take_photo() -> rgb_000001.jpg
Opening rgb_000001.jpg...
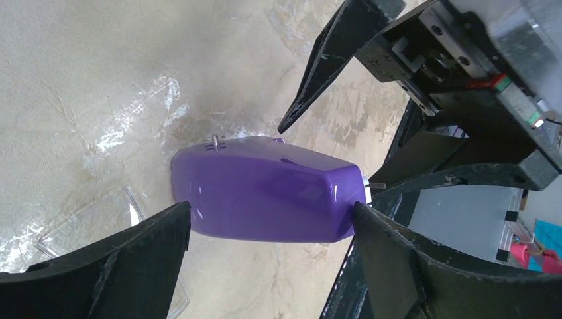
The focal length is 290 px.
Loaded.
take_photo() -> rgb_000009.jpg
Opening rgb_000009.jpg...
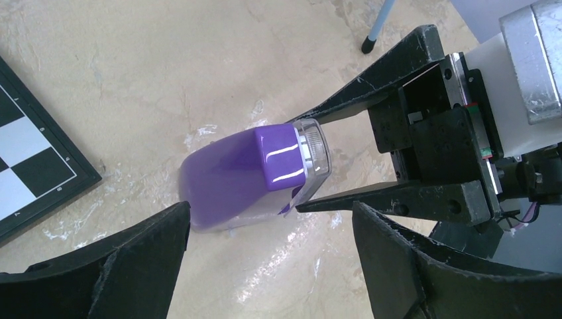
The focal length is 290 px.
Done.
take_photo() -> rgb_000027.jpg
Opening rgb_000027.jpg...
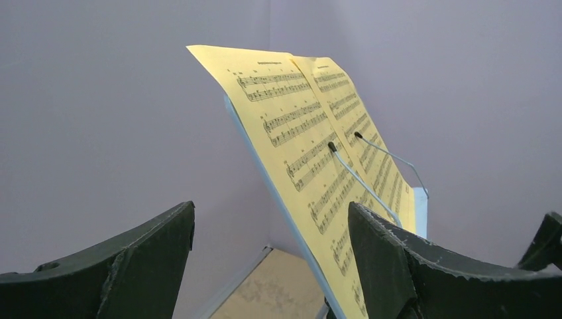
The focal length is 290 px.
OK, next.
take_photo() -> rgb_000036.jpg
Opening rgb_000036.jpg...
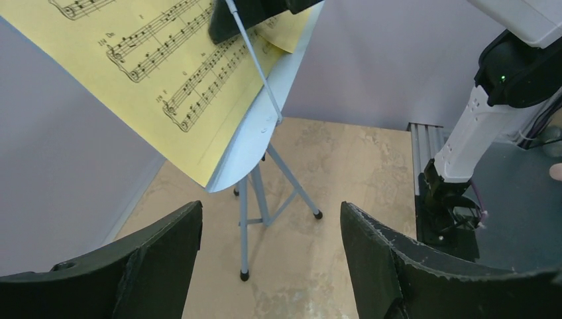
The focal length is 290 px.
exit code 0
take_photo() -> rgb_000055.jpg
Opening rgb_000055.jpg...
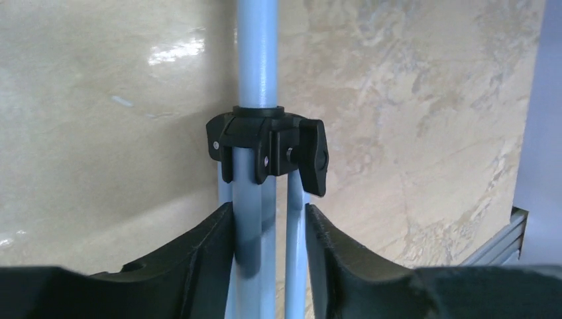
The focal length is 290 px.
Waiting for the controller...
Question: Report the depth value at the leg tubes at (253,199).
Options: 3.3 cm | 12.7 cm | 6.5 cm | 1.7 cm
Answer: 12.7 cm

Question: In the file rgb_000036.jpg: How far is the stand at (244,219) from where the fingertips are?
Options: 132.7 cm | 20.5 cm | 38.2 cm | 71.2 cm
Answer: 38.2 cm

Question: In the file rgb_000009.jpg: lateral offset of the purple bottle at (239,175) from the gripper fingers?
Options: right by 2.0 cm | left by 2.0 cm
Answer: left by 2.0 cm

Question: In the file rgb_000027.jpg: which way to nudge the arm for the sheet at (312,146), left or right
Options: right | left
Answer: right

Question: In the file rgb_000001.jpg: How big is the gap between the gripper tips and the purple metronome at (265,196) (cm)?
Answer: 1.7 cm.

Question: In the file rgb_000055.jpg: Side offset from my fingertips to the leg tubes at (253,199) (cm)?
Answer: Left by 0.6 cm.

